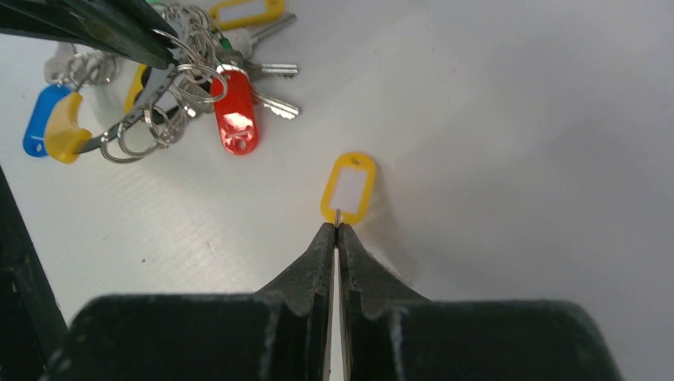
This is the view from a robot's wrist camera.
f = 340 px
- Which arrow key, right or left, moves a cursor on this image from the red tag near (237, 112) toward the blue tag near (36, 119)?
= left
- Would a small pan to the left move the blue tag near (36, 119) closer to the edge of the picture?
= no
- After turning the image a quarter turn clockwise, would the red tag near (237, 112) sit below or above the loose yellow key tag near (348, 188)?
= above
